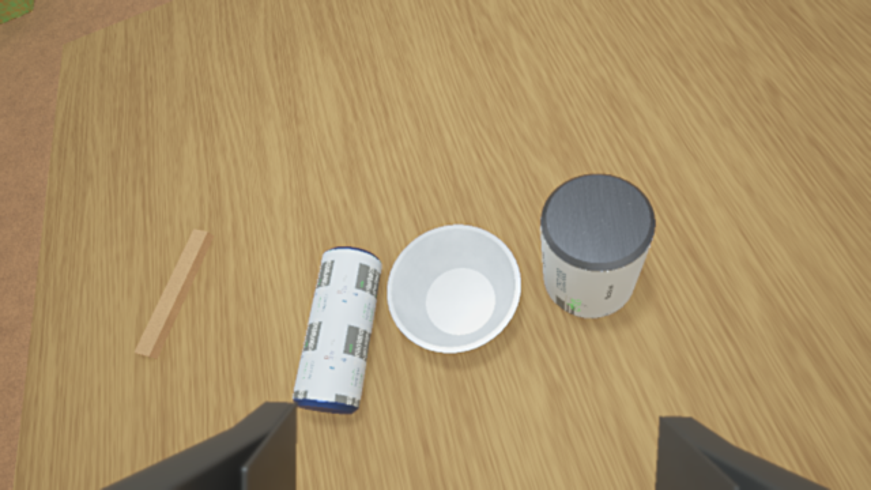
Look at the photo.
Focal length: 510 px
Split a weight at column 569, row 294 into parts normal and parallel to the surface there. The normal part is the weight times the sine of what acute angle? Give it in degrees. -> 0
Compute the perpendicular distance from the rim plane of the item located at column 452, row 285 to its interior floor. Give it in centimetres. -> 3.8
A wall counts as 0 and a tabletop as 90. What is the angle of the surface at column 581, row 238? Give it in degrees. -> 90
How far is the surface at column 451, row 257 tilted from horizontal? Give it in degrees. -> 55
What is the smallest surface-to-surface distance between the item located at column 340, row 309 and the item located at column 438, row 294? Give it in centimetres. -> 1.8
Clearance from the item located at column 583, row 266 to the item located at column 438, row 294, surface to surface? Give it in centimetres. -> 2.0
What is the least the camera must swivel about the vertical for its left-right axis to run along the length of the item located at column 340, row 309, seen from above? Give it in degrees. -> 84
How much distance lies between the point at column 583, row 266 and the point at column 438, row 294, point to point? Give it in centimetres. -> 15.8
